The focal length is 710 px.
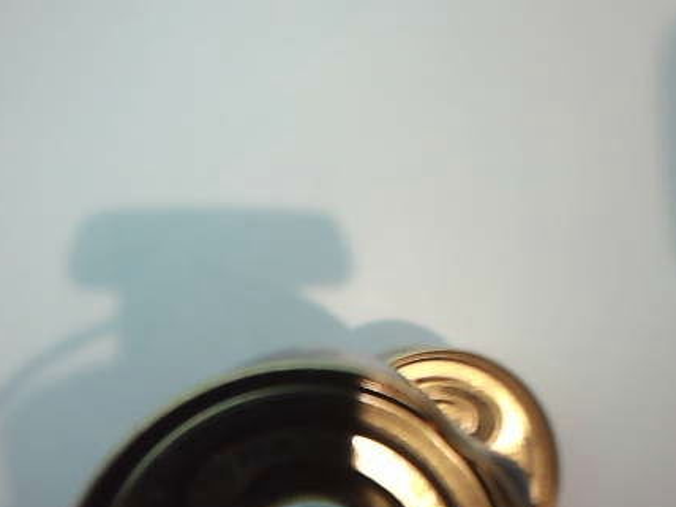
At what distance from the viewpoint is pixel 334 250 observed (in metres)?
0.239

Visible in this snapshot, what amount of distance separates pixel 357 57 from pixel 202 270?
0.297 feet

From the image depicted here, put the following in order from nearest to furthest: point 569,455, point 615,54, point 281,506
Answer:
point 281,506 < point 569,455 < point 615,54

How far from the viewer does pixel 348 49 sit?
0.821 feet

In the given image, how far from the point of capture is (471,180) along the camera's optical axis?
24.4 cm

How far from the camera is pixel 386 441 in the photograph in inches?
3.23

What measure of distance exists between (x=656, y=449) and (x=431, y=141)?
0.417 ft

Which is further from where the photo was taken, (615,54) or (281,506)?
(615,54)

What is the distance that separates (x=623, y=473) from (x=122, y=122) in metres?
0.201

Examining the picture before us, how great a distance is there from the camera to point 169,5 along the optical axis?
25.1 cm

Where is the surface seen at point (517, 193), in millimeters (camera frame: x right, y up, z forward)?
(62, 21, 244)

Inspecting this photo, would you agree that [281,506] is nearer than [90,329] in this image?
Yes

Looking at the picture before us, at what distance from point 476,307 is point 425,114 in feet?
0.226

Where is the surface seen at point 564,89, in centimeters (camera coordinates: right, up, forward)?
(8.0, 5.8, 25.0)

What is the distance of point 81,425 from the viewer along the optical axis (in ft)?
0.750

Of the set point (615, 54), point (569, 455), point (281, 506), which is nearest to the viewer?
point (281, 506)

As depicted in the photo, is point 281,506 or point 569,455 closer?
point 281,506

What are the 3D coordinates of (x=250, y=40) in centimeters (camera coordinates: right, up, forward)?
(-3.0, 7.3, 25.0)

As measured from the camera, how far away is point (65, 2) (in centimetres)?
25.0

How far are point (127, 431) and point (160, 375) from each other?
2.0 cm

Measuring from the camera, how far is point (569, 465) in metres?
0.230

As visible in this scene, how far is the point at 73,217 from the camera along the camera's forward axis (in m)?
0.239

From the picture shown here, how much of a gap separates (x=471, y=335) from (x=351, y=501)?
16.1 cm
